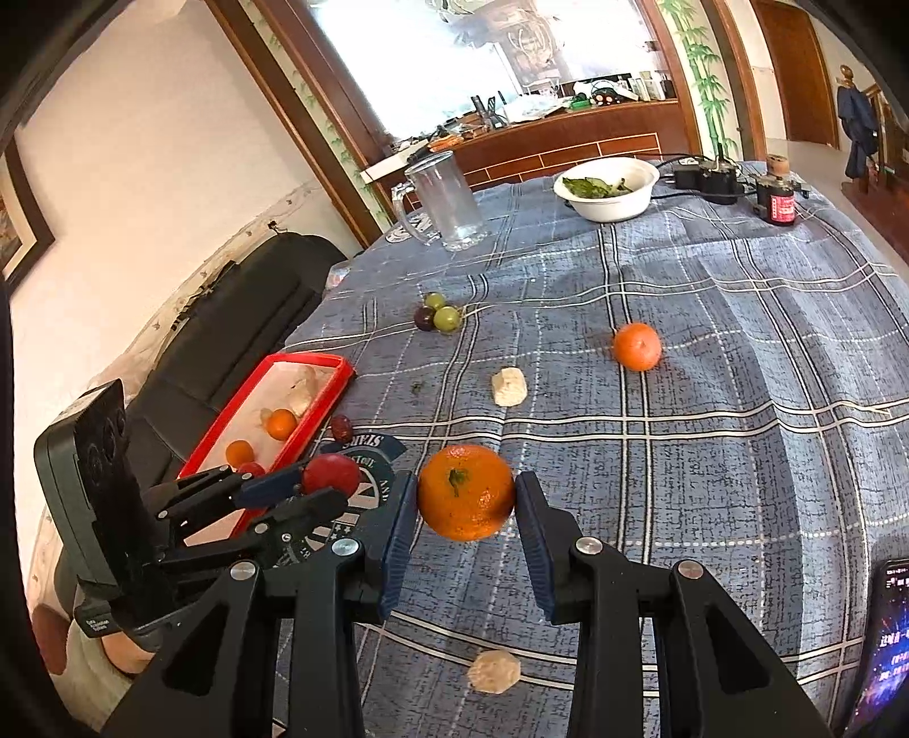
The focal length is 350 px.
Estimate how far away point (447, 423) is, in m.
0.287
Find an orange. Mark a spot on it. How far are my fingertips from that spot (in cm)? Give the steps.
Where the fingertips would meet: pixel (466, 486), depth ≈ 12.9 cm
Orange: pixel (466, 491), depth ≈ 10.8 cm
Forward = object depth − fingertip depth = 10.8 − 12.9 = -2.1 cm
Right of the fingertips ≈ 0.0 cm
Down from the fingertips ≈ -0.4 cm
Straight-line distance = √(forward² + right² + down²) = √((-2.1)² + 0.0² + (-0.4)²) = 2.1 cm
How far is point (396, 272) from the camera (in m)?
0.556
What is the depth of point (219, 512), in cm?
16.1
